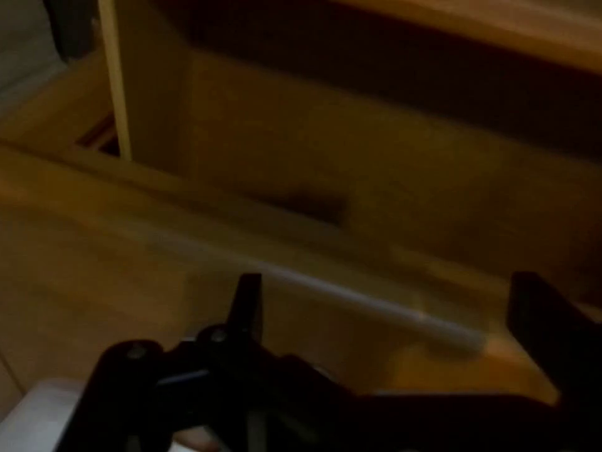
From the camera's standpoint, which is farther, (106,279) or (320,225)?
(320,225)

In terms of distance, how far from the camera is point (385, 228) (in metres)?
0.51

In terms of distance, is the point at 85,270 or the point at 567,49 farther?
the point at 85,270

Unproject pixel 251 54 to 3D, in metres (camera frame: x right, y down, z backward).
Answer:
(-0.046, -0.160, -0.429)

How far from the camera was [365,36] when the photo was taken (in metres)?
0.39

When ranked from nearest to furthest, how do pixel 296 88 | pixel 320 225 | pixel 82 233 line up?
pixel 82 233 < pixel 320 225 < pixel 296 88

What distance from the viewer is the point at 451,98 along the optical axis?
0.40 metres

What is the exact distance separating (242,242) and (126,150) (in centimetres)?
18.4

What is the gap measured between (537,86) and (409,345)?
0.26m

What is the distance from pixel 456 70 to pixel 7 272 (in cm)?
38.0

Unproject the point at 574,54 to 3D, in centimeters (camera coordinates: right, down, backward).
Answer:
(14.1, -8.9, -23.8)

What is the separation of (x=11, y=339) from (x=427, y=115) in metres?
0.42

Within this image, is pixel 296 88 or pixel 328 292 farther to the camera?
pixel 296 88

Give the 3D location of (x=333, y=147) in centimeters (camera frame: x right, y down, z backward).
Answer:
(3.3, -8.0, -46.5)

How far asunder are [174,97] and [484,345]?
341 mm

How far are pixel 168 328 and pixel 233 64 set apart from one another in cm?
25.8

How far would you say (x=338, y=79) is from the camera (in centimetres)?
42.1

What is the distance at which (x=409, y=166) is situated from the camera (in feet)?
1.50

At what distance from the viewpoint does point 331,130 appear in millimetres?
455

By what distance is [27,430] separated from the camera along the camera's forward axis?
1.296ft

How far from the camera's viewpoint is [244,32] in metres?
0.42

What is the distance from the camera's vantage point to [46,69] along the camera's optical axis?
1.07 meters

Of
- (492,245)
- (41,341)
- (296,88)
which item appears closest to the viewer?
(41,341)
